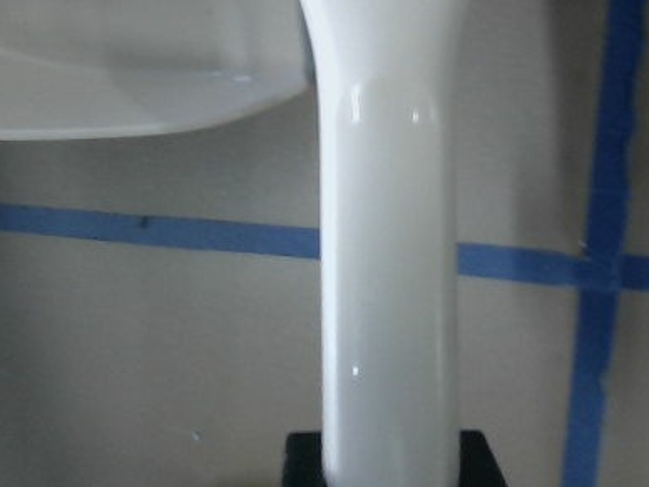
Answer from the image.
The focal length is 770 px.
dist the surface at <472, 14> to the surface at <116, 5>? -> 0.102 meters
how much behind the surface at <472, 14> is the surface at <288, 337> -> 0.051 meters farther.
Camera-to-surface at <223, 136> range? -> About 0.232 meters from the camera.
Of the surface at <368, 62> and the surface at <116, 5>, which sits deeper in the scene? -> The surface at <116, 5> sits farther back.
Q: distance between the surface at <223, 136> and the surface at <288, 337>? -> Roughly 0.066 meters.
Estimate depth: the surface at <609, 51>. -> 0.187 meters.
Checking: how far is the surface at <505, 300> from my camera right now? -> 0.220 meters or so.
